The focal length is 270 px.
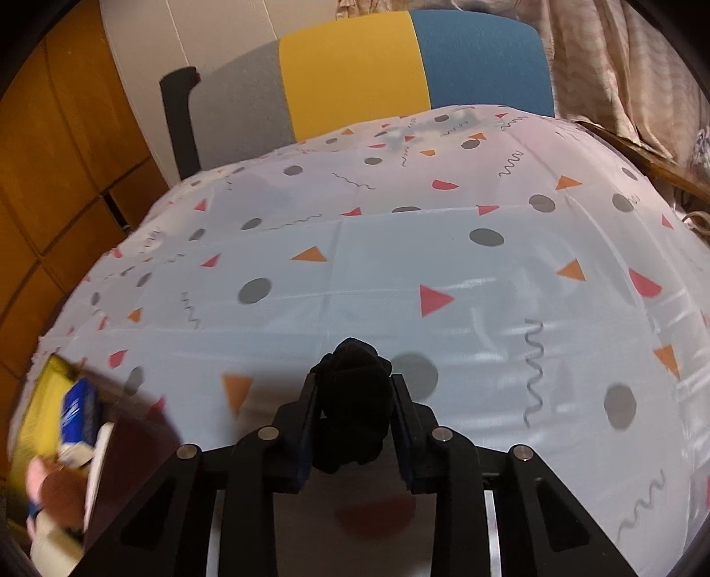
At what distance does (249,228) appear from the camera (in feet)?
1.072

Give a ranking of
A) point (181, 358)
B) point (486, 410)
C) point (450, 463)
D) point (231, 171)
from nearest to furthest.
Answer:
point (450, 463)
point (486, 410)
point (181, 358)
point (231, 171)

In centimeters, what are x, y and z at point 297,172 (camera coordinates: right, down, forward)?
(-8.7, -21.6, 38.6)

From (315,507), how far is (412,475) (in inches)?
2.90

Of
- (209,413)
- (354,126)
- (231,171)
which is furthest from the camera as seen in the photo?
(354,126)

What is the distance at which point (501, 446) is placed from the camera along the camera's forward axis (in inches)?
4.27

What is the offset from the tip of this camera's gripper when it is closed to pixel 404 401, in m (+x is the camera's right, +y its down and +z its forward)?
(0.018, -0.003, -0.035)

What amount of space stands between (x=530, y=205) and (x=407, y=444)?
10.69 inches

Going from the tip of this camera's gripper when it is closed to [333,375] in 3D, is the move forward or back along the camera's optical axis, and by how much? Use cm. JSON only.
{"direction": "back", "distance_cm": 3.4}

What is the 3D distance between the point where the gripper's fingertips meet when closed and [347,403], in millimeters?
36

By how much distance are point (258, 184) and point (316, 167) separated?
0.097 metres

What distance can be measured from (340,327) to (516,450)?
129 millimetres

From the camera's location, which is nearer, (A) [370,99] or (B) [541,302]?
(B) [541,302]

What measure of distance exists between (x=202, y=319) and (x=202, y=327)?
0.034 feet

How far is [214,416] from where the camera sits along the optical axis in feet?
0.478

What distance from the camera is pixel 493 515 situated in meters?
0.086

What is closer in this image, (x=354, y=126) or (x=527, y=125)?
(x=527, y=125)

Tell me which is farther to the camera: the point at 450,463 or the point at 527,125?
the point at 527,125

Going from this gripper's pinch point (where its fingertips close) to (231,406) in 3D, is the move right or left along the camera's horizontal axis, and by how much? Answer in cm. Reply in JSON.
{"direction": "left", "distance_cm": 7.6}

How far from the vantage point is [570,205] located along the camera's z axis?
0.654 feet

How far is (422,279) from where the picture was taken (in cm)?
19.1

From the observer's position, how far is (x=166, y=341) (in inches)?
7.85

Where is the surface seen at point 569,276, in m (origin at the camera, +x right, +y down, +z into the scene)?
(0.168, -0.026, 0.162)

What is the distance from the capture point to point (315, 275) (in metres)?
0.213

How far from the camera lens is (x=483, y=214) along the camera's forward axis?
0.230 meters

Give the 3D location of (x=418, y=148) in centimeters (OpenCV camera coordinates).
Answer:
(11.1, -27.4, 39.4)

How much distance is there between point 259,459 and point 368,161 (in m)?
0.459
